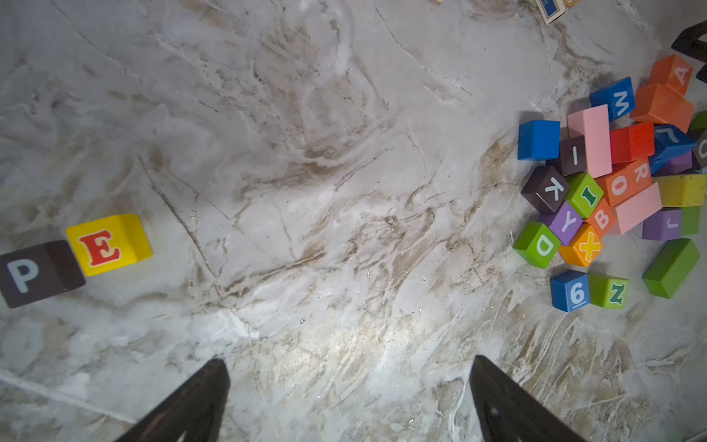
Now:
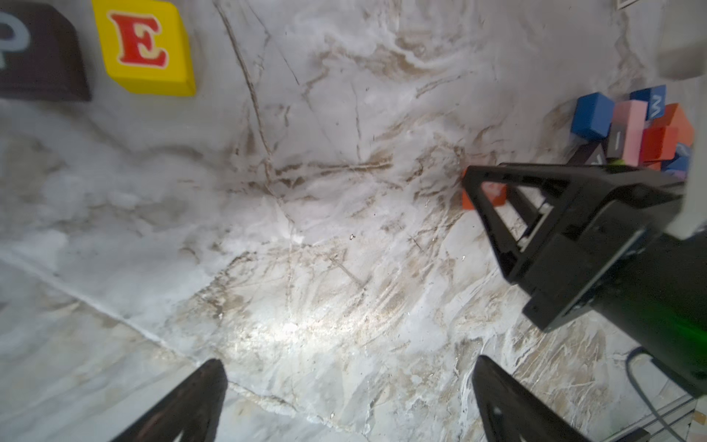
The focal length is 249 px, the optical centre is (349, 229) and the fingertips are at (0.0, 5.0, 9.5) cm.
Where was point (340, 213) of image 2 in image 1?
[287, 305]
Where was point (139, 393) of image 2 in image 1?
out of view
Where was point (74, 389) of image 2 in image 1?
out of view
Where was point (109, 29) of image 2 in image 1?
[80, 247]
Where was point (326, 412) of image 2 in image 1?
out of view
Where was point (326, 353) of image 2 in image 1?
[301, 419]
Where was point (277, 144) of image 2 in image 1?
[221, 268]
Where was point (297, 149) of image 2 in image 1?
[238, 267]
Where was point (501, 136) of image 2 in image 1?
[435, 191]
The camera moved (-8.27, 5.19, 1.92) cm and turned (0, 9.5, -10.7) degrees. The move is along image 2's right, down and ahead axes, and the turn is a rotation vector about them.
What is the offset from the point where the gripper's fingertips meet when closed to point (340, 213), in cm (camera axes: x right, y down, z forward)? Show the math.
Same point in image 1: (287, 305)
Lens distortion: small
Corrected for the turn = (287, 305) rotated by (0, -9.5, 10.7) degrees = (227, 292)
Parallax in x = 227 − 340 = -113 px
Pixels from centre = 227 − 349 = -122 px
Depth = (focal length × move right − pixels from centre × move ahead) / parallax = (249 × (-8.27) − (-122) × 1.92) / (-113) = (-2059.23 − (-234.24)) / (-113) = -1824.99 / (-113) = 16.2 cm
Right of the camera = (x − centre x) × depth / focal length = (340 − 349) × 16.2 / 249 = -0.6 cm
Down from the camera = (y − centre y) × depth / focal length = (213 − 229) × 16.2 / 249 = -1.0 cm
From the fingertips = (right, down, depth) − fingertips = (-0.6, -1.0, 16.2) − (0.0, 5.0, 9.5) = (-0.6, -6.0, 6.7) cm
Would the fingertips close on that exact spot? no
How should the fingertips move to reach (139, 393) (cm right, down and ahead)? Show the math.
Same point in image 1: out of view, so can't triangulate
Depth by eye ≈ 13.5 cm
Right of the camera ≈ -11.5 cm
Down from the camera ≈ 8.3 cm
From the fingertips = (right, down, depth) − fingertips = (-11.5, 8.3, 13.5) − (0.0, 5.0, 9.5) = (-11.5, 3.3, 4.0) cm
Would the fingertips close on that exact spot? no
